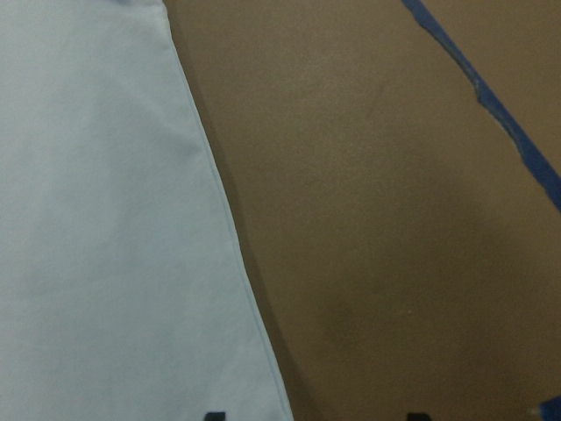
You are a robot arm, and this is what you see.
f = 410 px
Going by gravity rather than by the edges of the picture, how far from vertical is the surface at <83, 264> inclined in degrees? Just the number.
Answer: 90
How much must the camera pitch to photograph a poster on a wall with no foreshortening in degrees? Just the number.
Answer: 64
